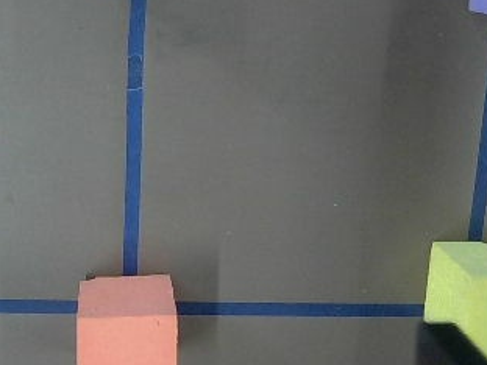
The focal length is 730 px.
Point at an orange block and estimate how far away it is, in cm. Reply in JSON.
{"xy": [125, 326], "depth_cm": 44.1}
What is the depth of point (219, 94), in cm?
47.7
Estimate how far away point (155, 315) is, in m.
0.441
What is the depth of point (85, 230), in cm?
49.2
